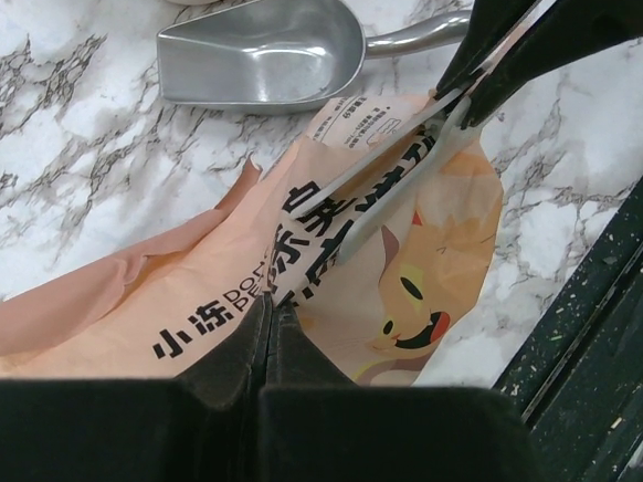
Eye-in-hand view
1. How far am I from the metal scoop, measured at the fingertips?
Around 23.8 cm.
